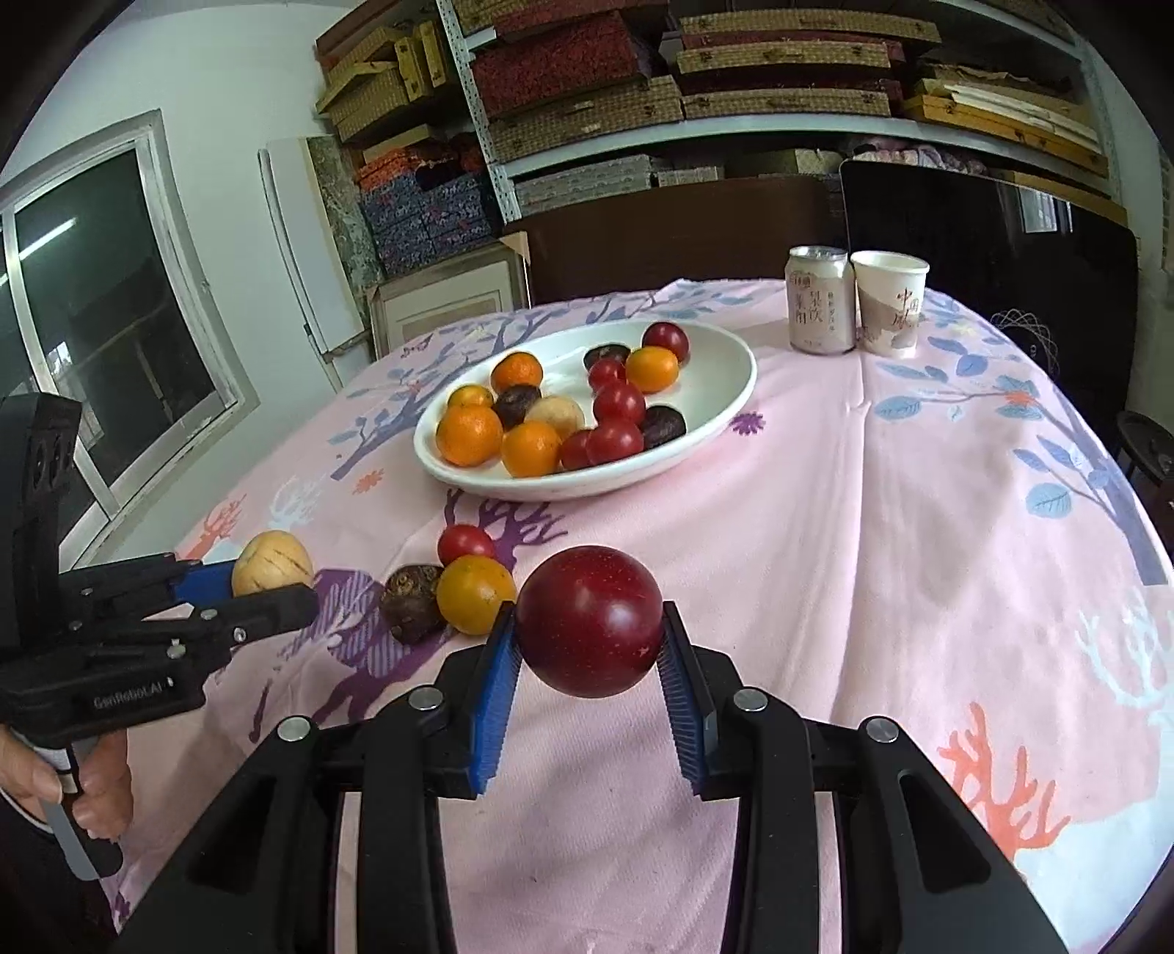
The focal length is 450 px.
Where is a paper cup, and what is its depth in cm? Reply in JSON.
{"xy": [888, 303], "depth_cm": 28.3}
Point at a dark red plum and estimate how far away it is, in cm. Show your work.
Location: (588, 621)
Endpoints: (516, 622), (662, 622)
Size in pixels = 662 - 516 = 146 px
True size ≈ 3.4 cm
Depth = focal length · true size / size in pixels = 450 · 3.4 / 146 = 10.5 cm
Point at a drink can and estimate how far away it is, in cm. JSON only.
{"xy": [821, 299], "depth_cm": 31.3}
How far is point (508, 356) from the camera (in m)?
0.373
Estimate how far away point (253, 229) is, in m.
0.929
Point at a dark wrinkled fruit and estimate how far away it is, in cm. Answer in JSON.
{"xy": [412, 593], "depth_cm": 21.0}
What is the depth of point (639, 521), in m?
0.240
